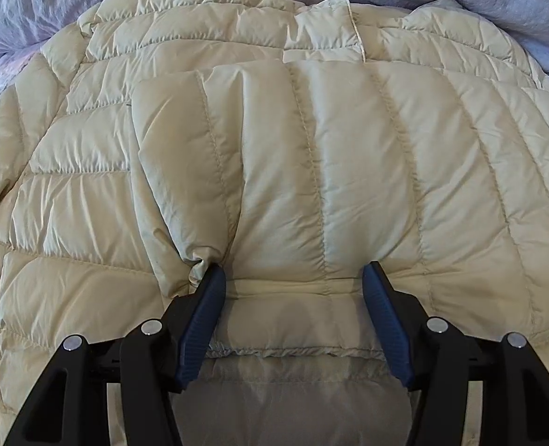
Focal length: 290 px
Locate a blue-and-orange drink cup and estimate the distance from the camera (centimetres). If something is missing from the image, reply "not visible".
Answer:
not visible
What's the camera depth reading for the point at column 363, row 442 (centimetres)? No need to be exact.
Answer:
9 cm
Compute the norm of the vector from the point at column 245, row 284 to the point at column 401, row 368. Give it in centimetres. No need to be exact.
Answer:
7 cm
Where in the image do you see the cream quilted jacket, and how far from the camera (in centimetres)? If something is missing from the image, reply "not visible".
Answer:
column 295, row 155, 12 cm
